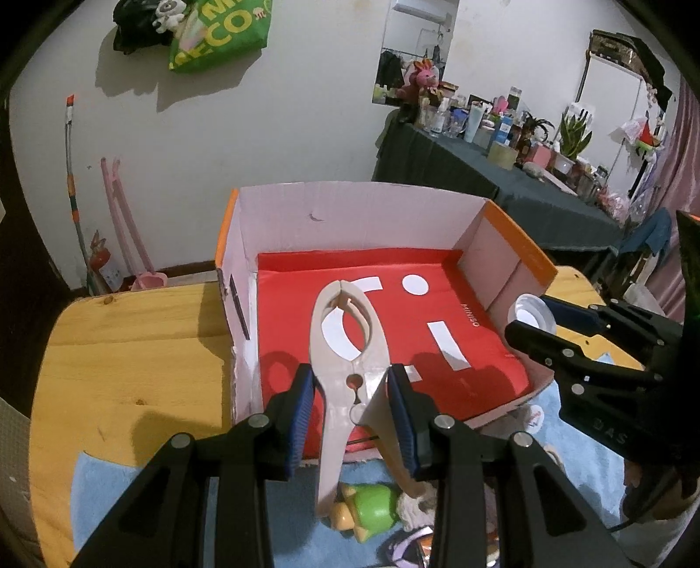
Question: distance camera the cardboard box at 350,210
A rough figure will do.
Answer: Looks like 26 centimeters.

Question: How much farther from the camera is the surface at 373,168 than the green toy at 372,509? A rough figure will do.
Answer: The gap is 96 centimeters.

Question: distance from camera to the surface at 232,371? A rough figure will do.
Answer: Somewhere near 17 centimeters.

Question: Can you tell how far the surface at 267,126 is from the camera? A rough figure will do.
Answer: That's 81 centimeters.

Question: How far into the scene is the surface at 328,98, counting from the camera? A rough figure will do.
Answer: Approximately 79 centimeters.

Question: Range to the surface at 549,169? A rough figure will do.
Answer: The camera is 88 centimeters from the surface at 549,169.

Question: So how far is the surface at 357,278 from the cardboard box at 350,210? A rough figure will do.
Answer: approx 8 centimeters

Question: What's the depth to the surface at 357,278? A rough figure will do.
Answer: It's roughly 30 centimeters from the lens.

